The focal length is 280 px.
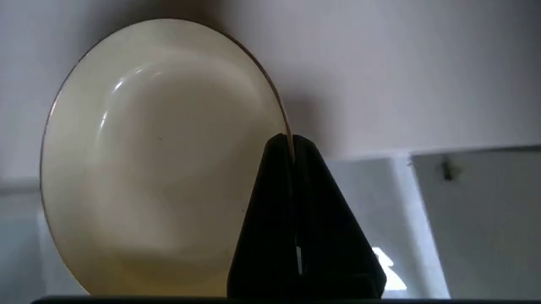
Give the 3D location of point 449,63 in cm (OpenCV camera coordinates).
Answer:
(11.1, -5.4, 16.8)

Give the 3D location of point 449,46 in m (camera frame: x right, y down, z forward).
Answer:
(0.112, -0.065, 0.169)

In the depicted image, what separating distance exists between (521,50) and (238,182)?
18.8 cm

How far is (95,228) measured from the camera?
0.578 feet

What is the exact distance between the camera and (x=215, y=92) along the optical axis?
17.2 cm

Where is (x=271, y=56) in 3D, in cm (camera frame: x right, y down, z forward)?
(0.2, -6.3, 18.2)

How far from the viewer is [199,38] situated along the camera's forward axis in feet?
0.516

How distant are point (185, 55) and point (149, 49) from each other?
0.022 meters

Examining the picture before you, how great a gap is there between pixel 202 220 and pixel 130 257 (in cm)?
5.0

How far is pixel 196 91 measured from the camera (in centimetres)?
17.4

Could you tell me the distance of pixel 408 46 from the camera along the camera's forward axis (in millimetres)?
172

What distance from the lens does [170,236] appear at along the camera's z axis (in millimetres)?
181

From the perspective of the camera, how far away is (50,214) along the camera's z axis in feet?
0.540

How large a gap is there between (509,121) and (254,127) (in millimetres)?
151

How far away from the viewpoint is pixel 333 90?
17.7 cm

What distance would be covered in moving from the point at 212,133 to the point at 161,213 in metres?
0.064

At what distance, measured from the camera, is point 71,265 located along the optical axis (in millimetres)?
160

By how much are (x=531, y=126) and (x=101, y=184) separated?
26.8 cm
